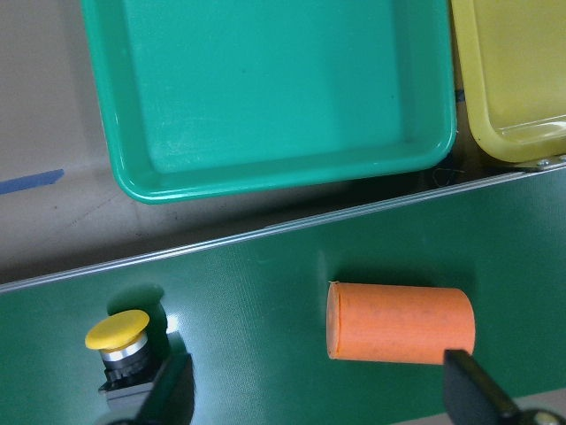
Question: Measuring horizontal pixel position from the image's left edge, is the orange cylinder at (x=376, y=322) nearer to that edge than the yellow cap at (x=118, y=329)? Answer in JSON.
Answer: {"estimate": "no"}

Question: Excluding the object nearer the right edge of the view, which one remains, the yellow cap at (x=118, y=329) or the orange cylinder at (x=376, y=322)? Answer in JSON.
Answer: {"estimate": "the yellow cap"}

